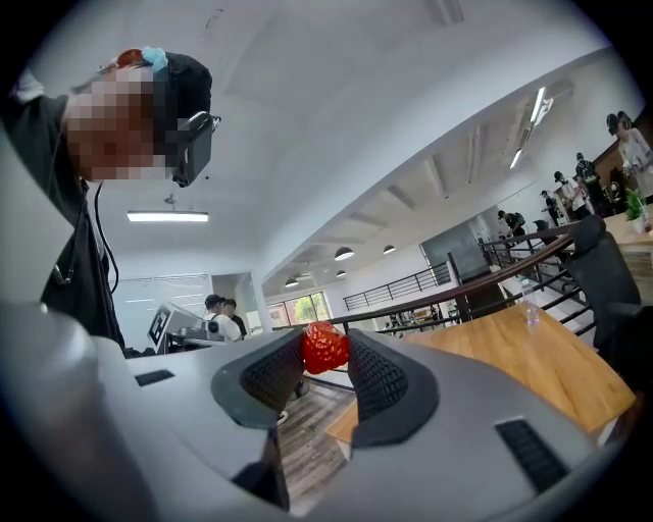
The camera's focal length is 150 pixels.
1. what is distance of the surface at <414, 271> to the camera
6.26 metres.
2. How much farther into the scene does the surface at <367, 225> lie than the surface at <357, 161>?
by 4.52 metres
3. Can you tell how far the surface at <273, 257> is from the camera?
Its depth is about 2.91 metres.
